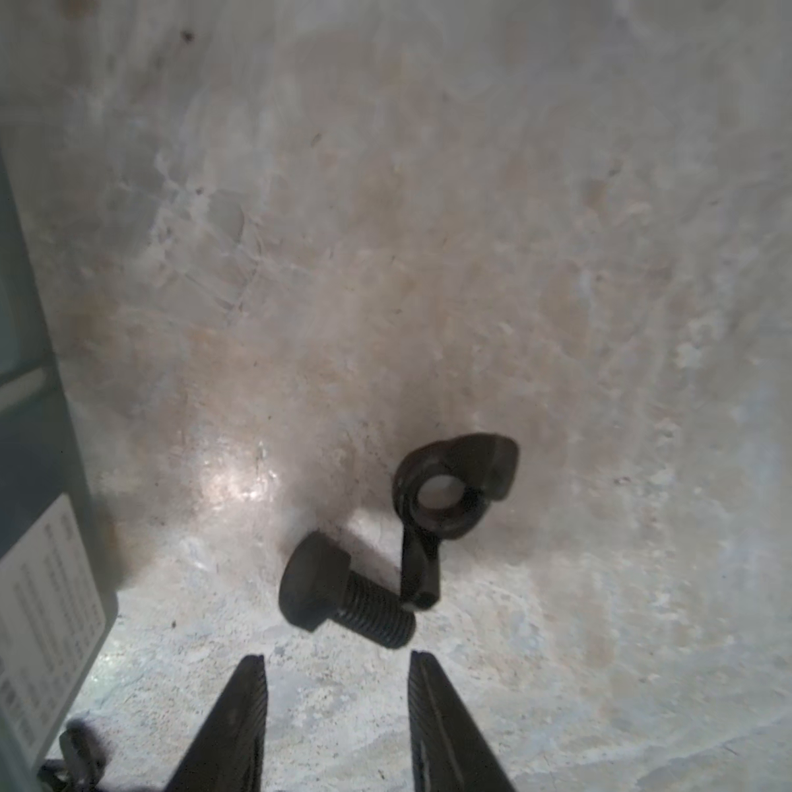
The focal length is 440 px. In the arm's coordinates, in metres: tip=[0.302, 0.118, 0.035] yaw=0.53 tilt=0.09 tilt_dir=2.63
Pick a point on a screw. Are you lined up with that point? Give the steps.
Screw: at (341, 604)
Spot straight below the gripper: (346, 623)
Offset right in the image ~ -0.001 m
Offset up in the image ~ 0.006 m
Image right, in the arm's axes = (cos(yaw), sin(yaw)) = (cos(0.53), sin(0.53)) = (0.863, 0.506)
Image up, in the arm's axes = (-sin(yaw), cos(yaw)) = (-0.506, 0.863)
Move = offset right * image right + offset up * image up = -0.001 * (0.863, 0.506) + 0.006 * (-0.506, 0.863) = (-0.004, 0.005) m
Goal = tip + move = (0.302, 0.118) + (-0.004, 0.005) = (0.298, 0.123) m
Length of the move = sqrt((-0.004)**2 + 0.005**2) = 0.006 m
Lined up (within 0.02 m)? 0.006 < 0.02, so yes
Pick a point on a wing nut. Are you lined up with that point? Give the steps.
Wing nut: at (444, 501)
Spot straight below the gripper: (346, 623)
Offset right in the image ~ 0.023 m
Offset up in the image ~ 0.027 m
Image right, in the arm's axes = (cos(yaw), sin(yaw)) = (cos(0.53), sin(0.53)) = (0.863, 0.506)
Image up, in the arm's axes = (-sin(yaw), cos(yaw)) = (-0.506, 0.863)
Move = offset right * image right + offset up * image up = 0.023 * (0.863, 0.506) + 0.027 * (-0.506, 0.863) = (0.006, 0.035) m
Goal = tip + move = (0.302, 0.118) + (0.006, 0.035) = (0.308, 0.153) m
Length of the move = sqrt(0.006**2 + 0.035**2) = 0.036 m
Lined up (within 0.02 m)? 0.036 >= 0.02, so no
